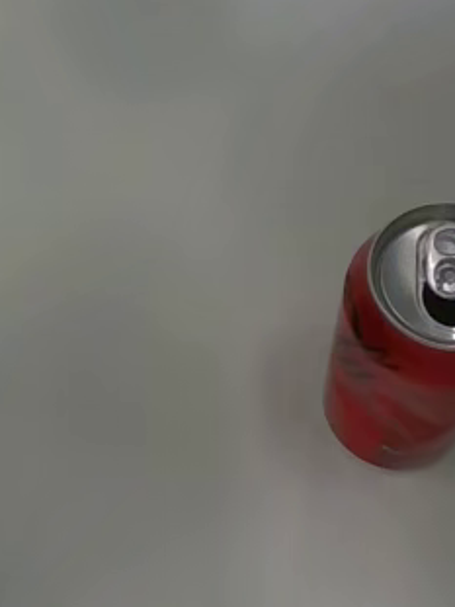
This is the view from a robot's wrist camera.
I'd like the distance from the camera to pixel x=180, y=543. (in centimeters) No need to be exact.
Maybe 33 centimeters.
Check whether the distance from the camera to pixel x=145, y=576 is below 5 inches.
no
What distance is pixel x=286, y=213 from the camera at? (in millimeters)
Maybe 410 millimeters.
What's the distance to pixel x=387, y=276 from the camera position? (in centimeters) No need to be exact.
It's 25 centimeters away.
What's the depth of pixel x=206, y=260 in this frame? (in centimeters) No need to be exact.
Roughly 40 centimeters from the viewpoint.
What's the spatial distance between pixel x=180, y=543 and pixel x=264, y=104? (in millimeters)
I get 252 millimeters.
